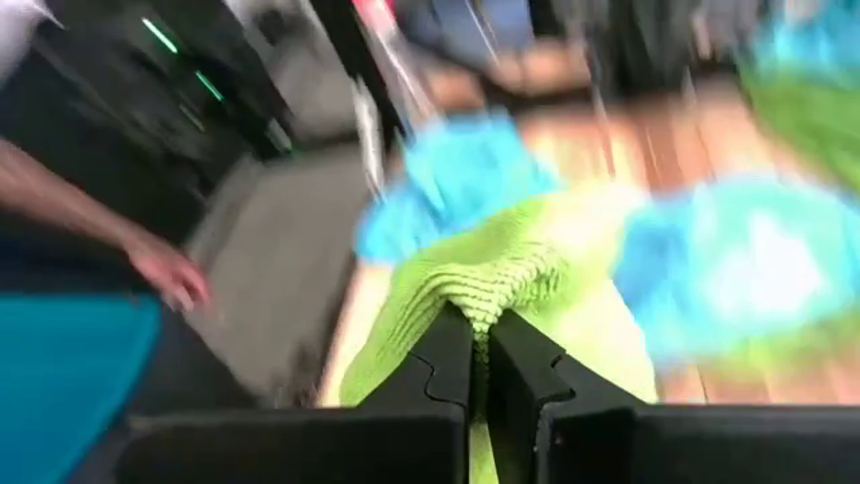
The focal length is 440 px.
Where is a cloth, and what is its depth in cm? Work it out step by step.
Position in the image: (476, 172)
Endpoints: (363, 218), (523, 144)
Size in the image = sqrt((523 - 363)**2 + (218 - 144)**2) = 176 px
Real size ~ 22.3 cm
Distance = focal length * real size / size in the image = 440 * 22.3 / 176 = 55.8 cm
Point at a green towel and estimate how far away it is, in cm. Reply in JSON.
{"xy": [527, 264], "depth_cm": 9.8}
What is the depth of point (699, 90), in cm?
56.7
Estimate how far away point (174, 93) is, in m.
0.61
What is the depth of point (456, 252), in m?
0.10
